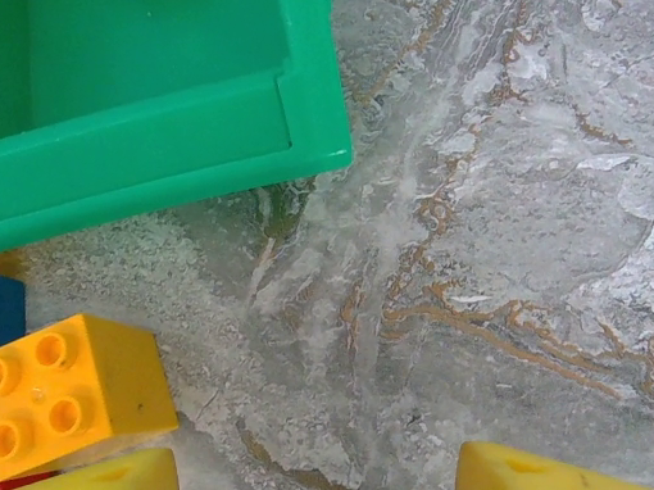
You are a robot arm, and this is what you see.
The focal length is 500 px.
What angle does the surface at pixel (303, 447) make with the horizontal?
0 degrees.
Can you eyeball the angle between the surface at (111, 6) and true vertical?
88 degrees.
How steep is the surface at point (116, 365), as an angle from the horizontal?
90 degrees.
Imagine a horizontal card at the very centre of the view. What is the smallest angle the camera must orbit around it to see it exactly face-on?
19 degrees.
